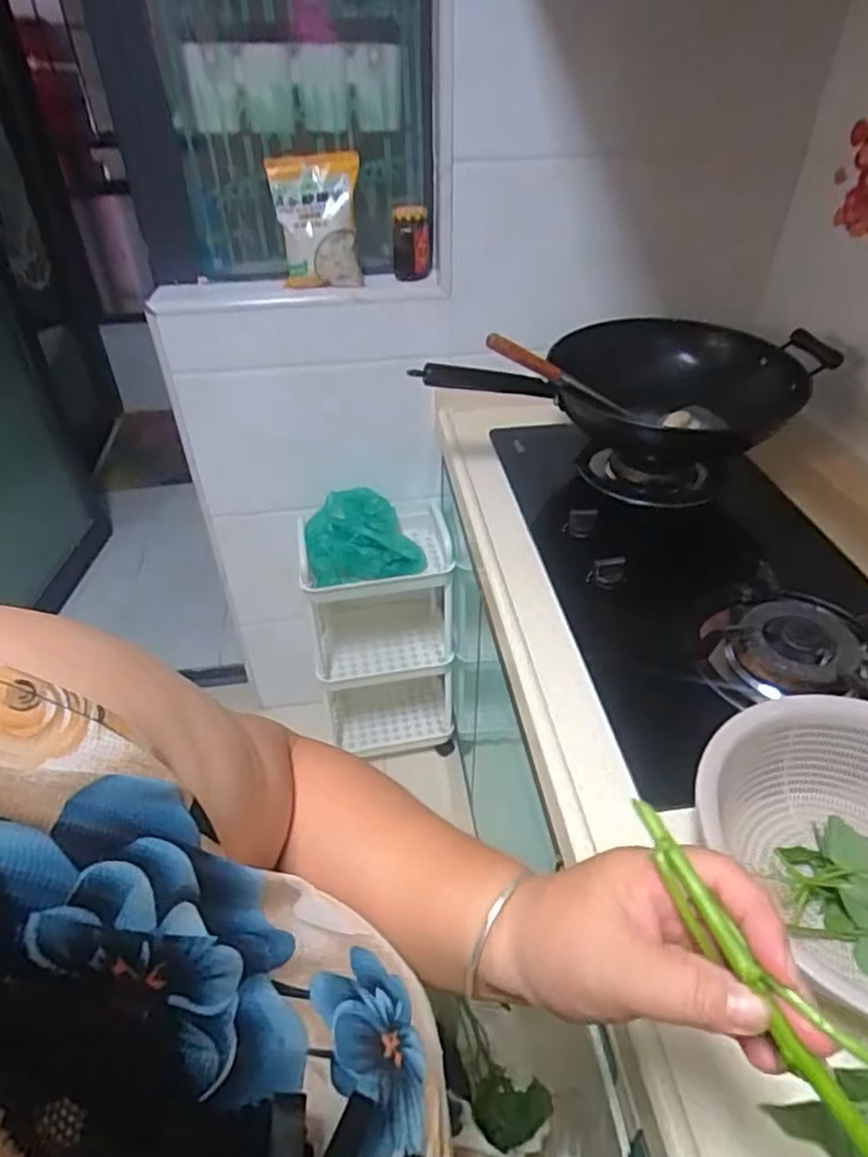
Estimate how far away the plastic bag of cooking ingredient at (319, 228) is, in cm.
120.1
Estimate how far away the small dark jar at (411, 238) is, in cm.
124.6
